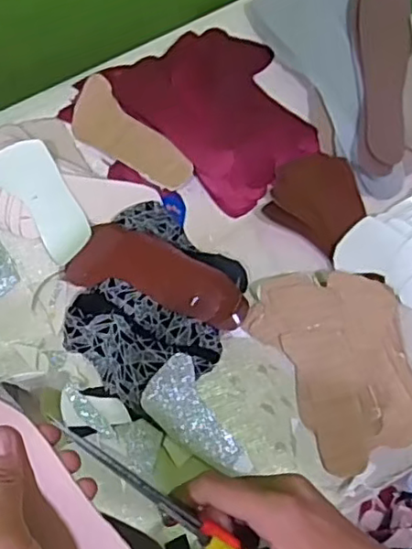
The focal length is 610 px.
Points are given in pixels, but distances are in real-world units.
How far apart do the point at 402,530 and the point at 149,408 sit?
1.017m

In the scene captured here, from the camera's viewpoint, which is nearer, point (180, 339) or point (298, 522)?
point (298, 522)

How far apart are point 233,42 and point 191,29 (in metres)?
0.055

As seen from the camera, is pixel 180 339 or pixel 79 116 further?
pixel 79 116

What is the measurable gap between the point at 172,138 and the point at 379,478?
450 millimetres

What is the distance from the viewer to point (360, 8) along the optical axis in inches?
32.35

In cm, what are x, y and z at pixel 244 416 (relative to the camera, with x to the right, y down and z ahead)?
(4.3, 16.3, 69.0)

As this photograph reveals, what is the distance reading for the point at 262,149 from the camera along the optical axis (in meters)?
0.783

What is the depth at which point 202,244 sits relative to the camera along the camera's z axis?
0.754 m

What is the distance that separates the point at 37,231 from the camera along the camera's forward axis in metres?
0.706

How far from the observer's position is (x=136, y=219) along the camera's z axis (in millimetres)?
717

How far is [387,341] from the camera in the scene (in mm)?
705

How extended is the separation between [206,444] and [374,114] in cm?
43.5

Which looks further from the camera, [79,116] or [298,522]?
[79,116]

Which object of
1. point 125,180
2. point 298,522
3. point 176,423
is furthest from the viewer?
point 125,180

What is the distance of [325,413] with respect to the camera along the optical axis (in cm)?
69.7

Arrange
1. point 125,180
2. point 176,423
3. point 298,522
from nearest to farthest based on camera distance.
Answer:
1. point 298,522
2. point 176,423
3. point 125,180

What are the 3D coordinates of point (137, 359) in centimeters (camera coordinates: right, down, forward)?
(-7.7, 9.6, 67.4)

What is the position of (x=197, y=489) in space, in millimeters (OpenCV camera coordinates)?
(-5, 124, 341)

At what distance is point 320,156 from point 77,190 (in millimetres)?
291

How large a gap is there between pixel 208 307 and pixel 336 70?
0.331 m

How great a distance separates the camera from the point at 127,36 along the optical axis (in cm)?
112.4

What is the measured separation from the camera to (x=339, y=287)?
712 mm
